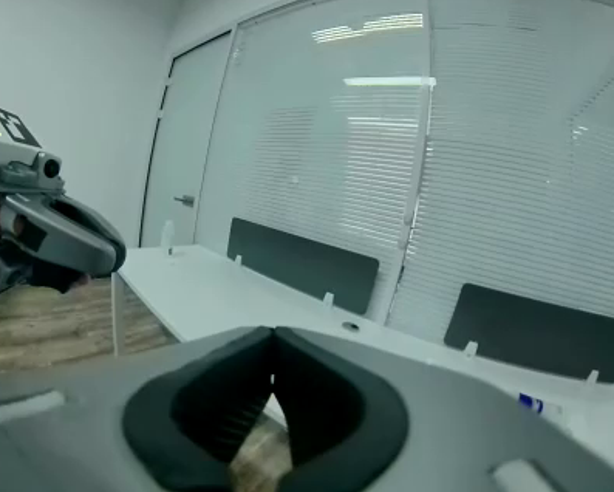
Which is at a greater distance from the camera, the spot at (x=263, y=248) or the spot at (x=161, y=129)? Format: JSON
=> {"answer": "spot at (x=161, y=129)"}
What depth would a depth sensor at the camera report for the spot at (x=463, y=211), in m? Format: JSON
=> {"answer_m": 0.77}
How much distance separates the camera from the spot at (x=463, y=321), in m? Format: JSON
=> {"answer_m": 0.76}
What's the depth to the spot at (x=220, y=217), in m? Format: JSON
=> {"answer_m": 1.32}
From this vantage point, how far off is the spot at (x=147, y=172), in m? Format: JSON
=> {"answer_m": 1.76}
